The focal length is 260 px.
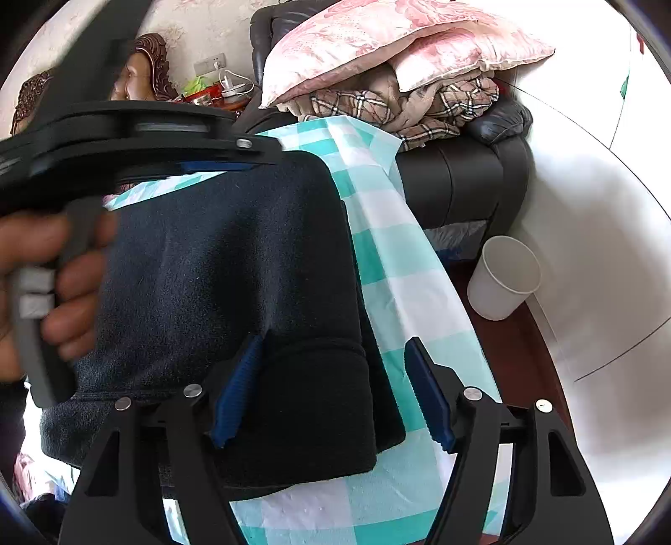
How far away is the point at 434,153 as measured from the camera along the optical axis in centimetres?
58.0

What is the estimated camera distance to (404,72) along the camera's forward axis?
18.74 inches

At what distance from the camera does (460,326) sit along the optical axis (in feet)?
0.558

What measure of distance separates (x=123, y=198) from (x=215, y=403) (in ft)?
2.014

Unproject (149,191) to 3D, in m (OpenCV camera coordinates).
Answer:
(-0.375, -0.173, 0.397)

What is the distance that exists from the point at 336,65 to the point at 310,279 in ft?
1.830

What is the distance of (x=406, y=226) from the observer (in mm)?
228

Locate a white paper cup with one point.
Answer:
(503, 276)

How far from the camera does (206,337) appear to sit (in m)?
0.125

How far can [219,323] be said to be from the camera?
0.129 metres

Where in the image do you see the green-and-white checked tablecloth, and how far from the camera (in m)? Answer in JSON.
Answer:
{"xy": [377, 218], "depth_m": 0.237}

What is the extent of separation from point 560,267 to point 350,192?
0.778 metres

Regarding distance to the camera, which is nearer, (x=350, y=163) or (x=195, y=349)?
(x=195, y=349)

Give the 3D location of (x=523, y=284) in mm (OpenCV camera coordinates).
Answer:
(632, 23, 714)

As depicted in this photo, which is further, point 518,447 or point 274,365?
point 274,365

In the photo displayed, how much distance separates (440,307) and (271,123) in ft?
1.891

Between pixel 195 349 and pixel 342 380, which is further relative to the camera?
pixel 195 349

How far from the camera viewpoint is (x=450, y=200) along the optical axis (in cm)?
62.1

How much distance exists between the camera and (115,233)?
0.186m
